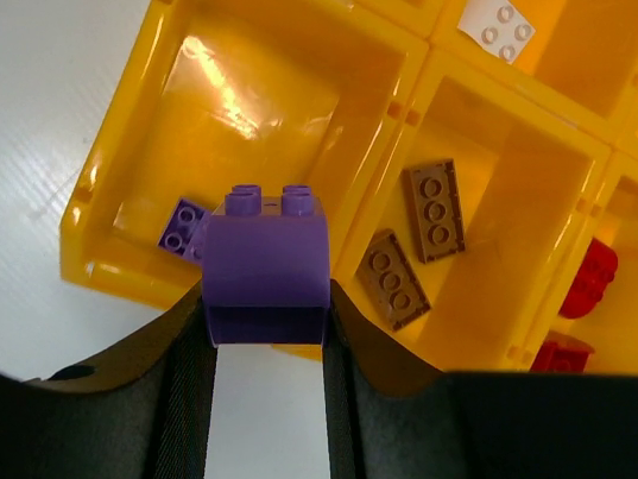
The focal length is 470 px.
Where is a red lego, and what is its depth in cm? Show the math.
Location: (597, 270)
Edges: (575, 317), (608, 247)
Apparent span = sqrt((608 - 575)^2 + (317 - 247)^2) = 77 px
True span ≈ 5.6 cm
Depth = focal length * true span / apparent span = 470 * 5.6 / 77 = 34.2 cm
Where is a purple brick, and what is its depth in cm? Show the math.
Location: (266, 244)
Edges: (203, 265), (328, 265)
Apparent span = 328 - 203 = 125 px
True span ≈ 2.9 cm
Depth = focal length * true span / apparent span = 470 * 2.9 / 125 = 10.9 cm
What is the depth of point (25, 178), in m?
0.259
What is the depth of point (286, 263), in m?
0.108
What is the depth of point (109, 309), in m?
0.282
